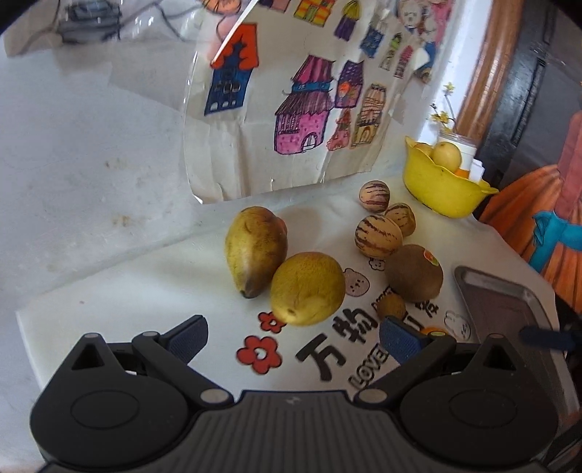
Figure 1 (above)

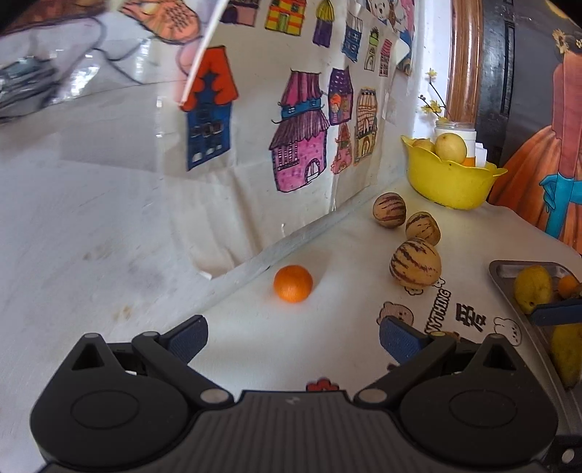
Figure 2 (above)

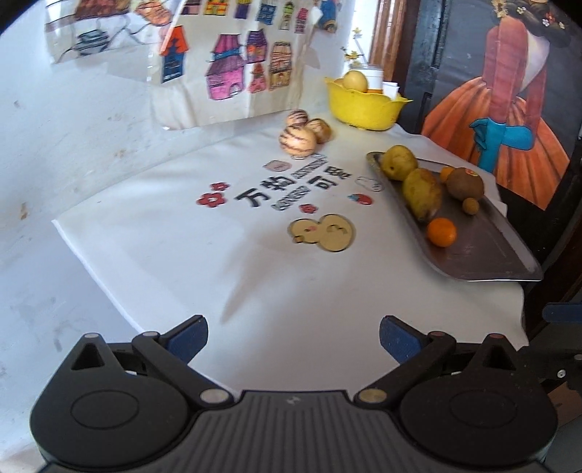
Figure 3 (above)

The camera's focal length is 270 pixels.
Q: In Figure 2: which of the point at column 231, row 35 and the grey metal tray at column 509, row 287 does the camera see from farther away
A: The grey metal tray at column 509, row 287.
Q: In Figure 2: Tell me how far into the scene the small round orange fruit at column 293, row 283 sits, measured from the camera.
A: Approx. 0.220 metres.
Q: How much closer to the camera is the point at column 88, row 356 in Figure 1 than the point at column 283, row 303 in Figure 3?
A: 0.123 metres.
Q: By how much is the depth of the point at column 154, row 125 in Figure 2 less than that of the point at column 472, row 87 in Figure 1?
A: 0.298 metres.
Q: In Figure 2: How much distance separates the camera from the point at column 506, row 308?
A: Approx. 0.226 metres.
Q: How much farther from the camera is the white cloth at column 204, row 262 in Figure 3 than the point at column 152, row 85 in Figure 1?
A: 0.074 metres.
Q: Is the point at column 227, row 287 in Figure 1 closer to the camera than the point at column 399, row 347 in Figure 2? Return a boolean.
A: False
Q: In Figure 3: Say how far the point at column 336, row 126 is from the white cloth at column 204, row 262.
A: Approx. 0.483 metres.
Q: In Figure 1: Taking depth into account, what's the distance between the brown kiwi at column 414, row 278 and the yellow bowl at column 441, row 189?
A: Approx. 0.274 metres.
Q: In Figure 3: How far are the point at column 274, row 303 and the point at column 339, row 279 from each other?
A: Approx. 0.059 metres.
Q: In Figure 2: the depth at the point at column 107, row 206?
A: Approx. 0.122 metres.
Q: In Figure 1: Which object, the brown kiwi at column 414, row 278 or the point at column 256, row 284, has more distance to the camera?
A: The brown kiwi at column 414, row 278.
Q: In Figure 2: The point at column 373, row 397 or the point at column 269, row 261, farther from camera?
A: The point at column 269, row 261.
